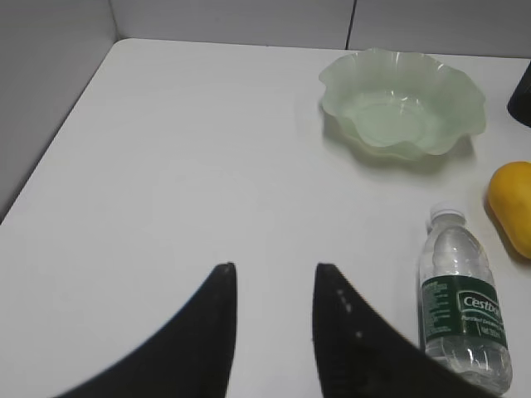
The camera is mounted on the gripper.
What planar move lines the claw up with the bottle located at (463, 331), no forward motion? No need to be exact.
Right by 14cm, down by 14cm.

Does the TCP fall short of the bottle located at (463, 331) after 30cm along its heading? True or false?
False.

